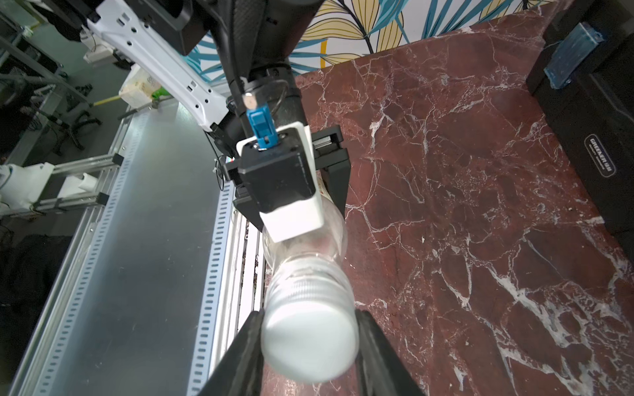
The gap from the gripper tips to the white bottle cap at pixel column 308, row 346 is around 0.015 m.
